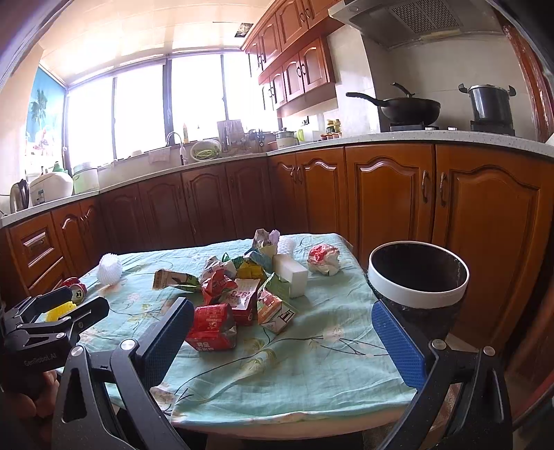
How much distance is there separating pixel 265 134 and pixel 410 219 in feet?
5.638

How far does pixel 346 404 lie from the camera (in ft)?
0.496

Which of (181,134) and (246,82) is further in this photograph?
(246,82)

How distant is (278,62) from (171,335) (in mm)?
2120

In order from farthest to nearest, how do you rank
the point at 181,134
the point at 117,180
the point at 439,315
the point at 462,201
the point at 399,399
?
the point at 181,134 > the point at 117,180 > the point at 462,201 > the point at 439,315 > the point at 399,399

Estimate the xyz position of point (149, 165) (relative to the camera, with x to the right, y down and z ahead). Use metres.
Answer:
(-1.274, -0.693, 1.696)

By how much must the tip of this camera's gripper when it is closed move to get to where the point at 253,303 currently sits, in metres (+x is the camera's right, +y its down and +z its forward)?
(-0.042, 0.063, 0.178)

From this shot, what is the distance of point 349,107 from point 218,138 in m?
1.313

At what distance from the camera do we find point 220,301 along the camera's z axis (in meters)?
0.302

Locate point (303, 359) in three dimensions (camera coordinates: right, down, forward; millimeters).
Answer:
(25, 142, 219)

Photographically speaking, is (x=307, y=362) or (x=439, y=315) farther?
(x=439, y=315)

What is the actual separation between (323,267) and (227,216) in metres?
1.404

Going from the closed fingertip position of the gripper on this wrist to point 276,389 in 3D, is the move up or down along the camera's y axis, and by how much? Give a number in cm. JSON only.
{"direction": "down", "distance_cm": 12.2}

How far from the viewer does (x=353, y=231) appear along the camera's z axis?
3.341ft

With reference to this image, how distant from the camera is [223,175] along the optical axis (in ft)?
5.151

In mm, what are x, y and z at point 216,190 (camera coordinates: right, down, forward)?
(-504, -363, 1582)

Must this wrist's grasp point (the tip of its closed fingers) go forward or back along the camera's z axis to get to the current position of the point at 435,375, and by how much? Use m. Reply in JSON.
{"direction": "back", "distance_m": 0.084}

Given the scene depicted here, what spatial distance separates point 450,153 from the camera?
18.63 inches

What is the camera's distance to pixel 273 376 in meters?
0.199

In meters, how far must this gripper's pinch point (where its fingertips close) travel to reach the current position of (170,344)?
0.073

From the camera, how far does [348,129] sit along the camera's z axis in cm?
120.5

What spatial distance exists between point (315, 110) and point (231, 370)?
212.7 centimetres

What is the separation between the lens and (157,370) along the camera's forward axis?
2.50 inches

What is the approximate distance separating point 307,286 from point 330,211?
84.2cm

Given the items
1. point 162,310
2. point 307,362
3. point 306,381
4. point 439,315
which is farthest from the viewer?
point 162,310

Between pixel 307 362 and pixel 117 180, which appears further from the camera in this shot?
pixel 117 180

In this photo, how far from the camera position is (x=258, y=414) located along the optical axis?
151 mm
